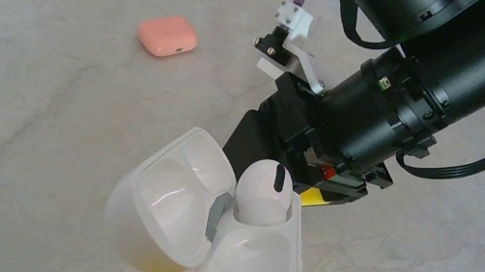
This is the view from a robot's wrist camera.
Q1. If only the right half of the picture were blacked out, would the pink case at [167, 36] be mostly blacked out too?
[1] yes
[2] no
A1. 2

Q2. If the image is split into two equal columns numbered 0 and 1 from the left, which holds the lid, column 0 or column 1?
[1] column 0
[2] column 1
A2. 1

